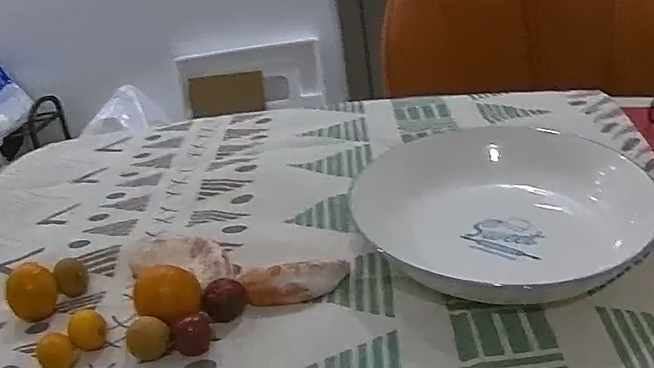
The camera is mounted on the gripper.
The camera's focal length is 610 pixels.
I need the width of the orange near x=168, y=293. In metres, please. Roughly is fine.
Around 0.04 m across.
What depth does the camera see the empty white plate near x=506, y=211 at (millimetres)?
397 mm.
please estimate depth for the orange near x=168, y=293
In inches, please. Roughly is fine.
About 14 in from the camera.
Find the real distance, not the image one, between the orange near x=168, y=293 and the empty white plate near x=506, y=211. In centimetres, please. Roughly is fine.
Straight line: 23 cm.
